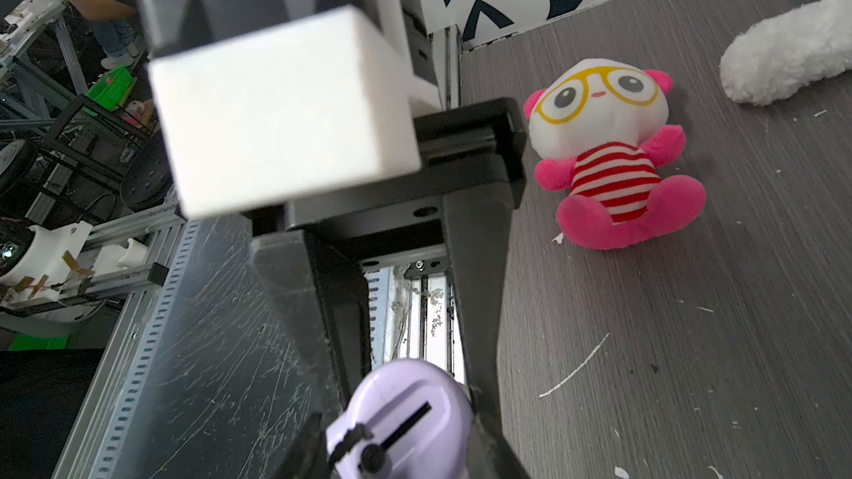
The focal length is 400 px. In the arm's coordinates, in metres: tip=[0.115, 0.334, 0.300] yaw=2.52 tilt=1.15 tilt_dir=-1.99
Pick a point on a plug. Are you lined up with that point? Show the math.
Plug: at (370, 457)
Spot straight below the gripper: (428, 439)
Offset right in the image ≈ -0.014 m
Offset up in the image ≈ -0.004 m
Image right, in the arm's axes = (cos(yaw), sin(yaw)) = (cos(2.52), sin(2.52)) = (-0.813, 0.582)
Image up, in the arm's axes = (-sin(yaw), cos(yaw)) = (-0.582, -0.813)
Move = offset right × image right + offset up × image up = -0.014 × (-0.813, 0.582) + (-0.004) × (-0.582, -0.813) = (0.014, -0.005) m
Goal = tip + move = (0.115, 0.334) + (0.014, -0.005) = (0.129, 0.329) m
Distance to move = √(0.014² + (-0.005)²) = 0.015 m
Lined up (within 0.02 m)? 0.015 < 0.02, so yes
